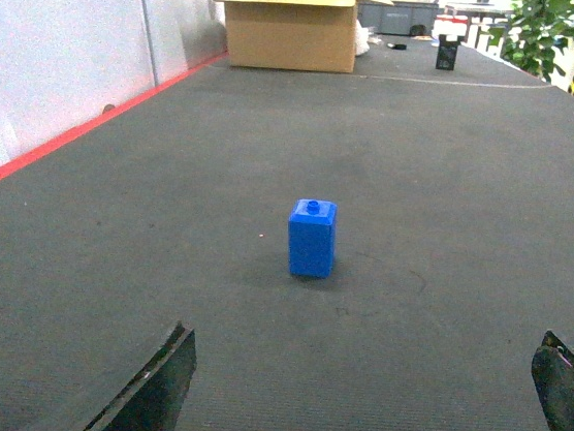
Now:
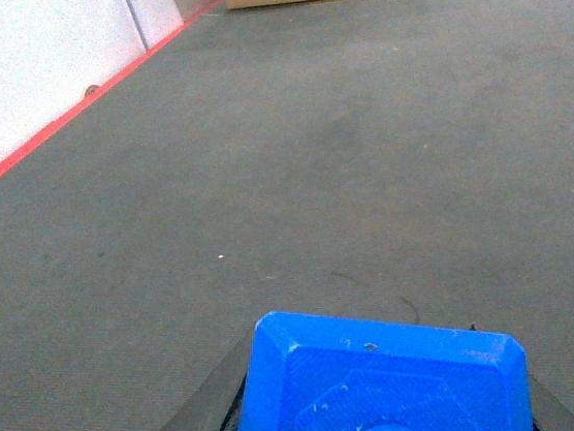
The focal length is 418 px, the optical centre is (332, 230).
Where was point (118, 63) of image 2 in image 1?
[133, 91]
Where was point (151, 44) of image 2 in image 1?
[160, 81]
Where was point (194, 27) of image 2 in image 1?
[200, 74]
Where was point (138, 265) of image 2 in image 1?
[188, 235]
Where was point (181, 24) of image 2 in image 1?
[186, 70]
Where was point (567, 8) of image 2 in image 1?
[513, 107]
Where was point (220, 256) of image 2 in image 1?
[260, 235]
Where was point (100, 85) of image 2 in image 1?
[116, 105]
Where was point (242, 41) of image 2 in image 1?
[247, 91]
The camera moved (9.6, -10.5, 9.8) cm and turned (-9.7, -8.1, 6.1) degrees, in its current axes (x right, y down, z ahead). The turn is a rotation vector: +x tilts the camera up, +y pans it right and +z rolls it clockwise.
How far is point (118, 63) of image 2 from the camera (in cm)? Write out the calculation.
Same point in image 1: (133, 91)
Lens distortion: small
Corrected for the turn = (133, 91) rotated by (9.7, 8.1, -6.1) degrees = (174, 38)
Parallax in x = 174 - 118 = 56 px
Pixels from centre = 174 - 332 = -158 px
Depth = (focal length * move right - pixels from centre * move ahead) / parallax = (418 * 9.6 - (-158) * 9.8) / 56 = (4012.8 - (-1548.4)) / 56 = 5561.2 / 56 = 99.3 cm
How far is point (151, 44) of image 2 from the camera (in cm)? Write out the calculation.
Same point in image 1: (160, 81)
Lens distortion: small
Corrected for the turn = (160, 81) rotated by (9.7, 8.1, -6.1) degrees = (197, 23)
Parallax in x = 197 - 151 = 46 px
Pixels from centre = 197 - 332 = -135 px
Depth = (focal length * move right - pixels from centre * move ahead) / parallax = (418 * 9.6 - (-135) * 9.8) / 46 = (4012.8 - (-1323)) / 46 = 5335.8 / 46 = 116.0 cm
